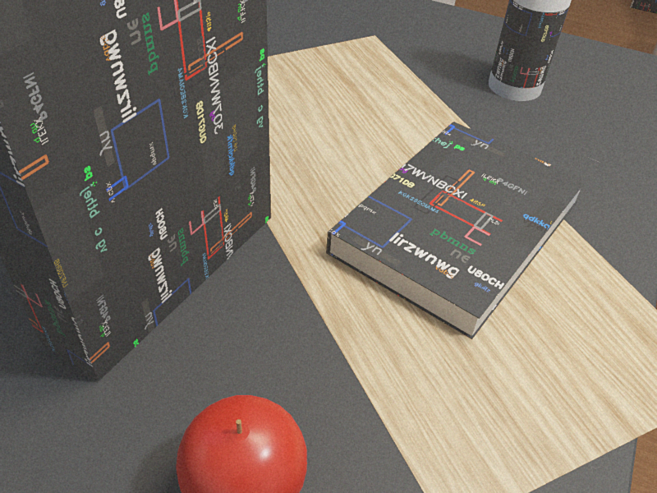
The book @ (456, 225) is at a depth of 496 millimetres.
The distance from the camera to point (200, 426) is 333 millimetres.
Checking point (249, 481) against point (156, 319), the one with less depth is point (249, 481).
Point (526, 76) appears at a camera distance of 647 millimetres.
Of point (414, 169) and point (28, 253), the more distant from the viewpoint is point (414, 169).
From the viewpoint of this photo, point (370, 177) is 569 millimetres away.
The distance from point (28, 253) to the book @ (456, 225) is 299 millimetres.
